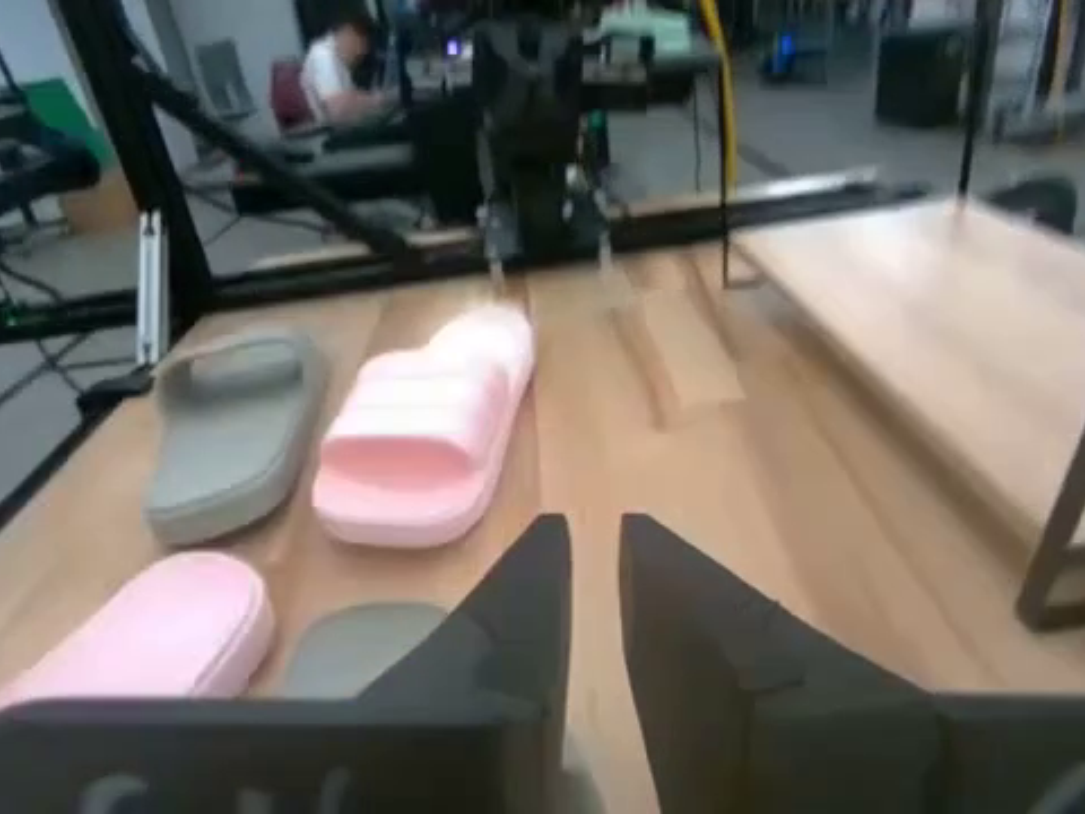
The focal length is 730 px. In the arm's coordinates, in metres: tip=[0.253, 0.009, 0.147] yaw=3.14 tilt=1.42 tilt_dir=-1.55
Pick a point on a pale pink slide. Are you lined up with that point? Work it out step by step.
Pale pink slide: at (414, 444)
Spot straight below the gripper: below the picture
Error right in the picture: about -0.094 m
Error up in the picture: about 0.244 m
Picture right, in the arm's axes = (cos(yaw), sin(yaw)) = (cos(3.14), sin(3.14)) = (-1.000, 0.002)
Picture up, in the arm's axes = (-sin(yaw), cos(yaw)) = (-0.002, -1.000)
Move = error right * picture right + error up * picture up = -0.094 * (-1.000, 0.002) + 0.244 * (-0.002, -1.000) = (0.094, -0.244) m
Target = tip + move = (0.253, 0.009) + (0.094, -0.244) = (0.347, -0.235) m
Length of the move = sqrt(0.094^2 + (-0.244)^2) = 0.261 m
Lined up (within 0.02 m)? 0.261 >= 0.02, so no
